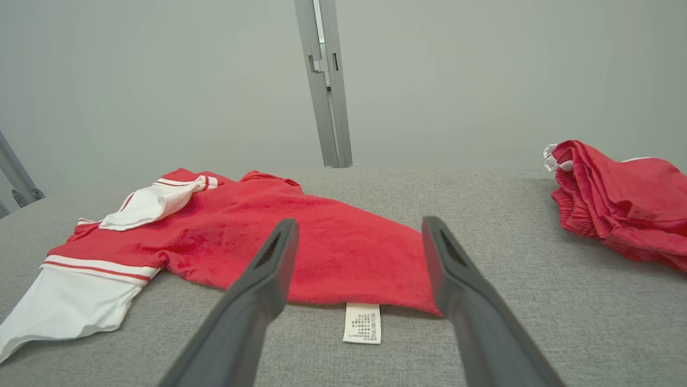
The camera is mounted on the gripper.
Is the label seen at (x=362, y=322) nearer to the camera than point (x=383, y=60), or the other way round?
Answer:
The label seen at (x=362, y=322).
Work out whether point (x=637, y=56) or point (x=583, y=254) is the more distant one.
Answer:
Point (x=637, y=56).
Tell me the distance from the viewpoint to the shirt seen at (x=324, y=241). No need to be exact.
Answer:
26 cm.
